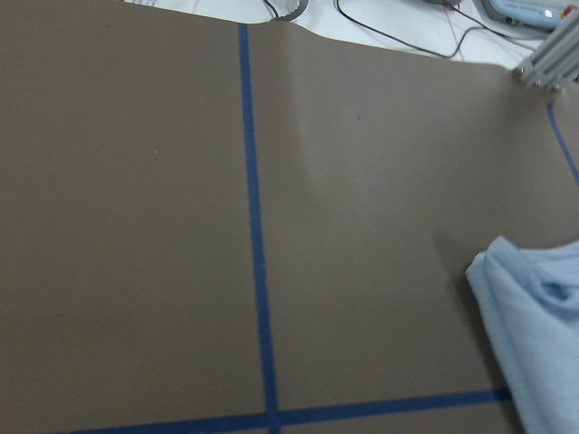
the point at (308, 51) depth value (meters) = 0.472
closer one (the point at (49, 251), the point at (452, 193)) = point at (49, 251)
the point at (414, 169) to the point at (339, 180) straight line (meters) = 0.090
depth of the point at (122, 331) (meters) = 0.293
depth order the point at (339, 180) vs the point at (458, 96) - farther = point at (458, 96)
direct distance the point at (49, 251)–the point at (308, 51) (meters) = 0.333
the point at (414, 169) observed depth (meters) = 0.438
